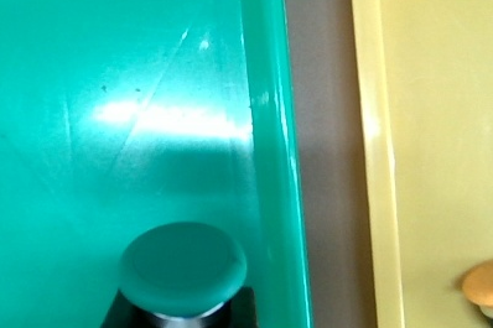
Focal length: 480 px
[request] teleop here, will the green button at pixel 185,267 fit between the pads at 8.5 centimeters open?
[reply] yep
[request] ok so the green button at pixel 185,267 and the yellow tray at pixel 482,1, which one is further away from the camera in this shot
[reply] My answer is the yellow tray.
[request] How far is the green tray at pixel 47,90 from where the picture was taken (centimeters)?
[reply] It's 27.6 centimeters away.
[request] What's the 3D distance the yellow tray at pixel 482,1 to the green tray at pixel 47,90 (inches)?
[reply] About 10.2 inches, straight-line.
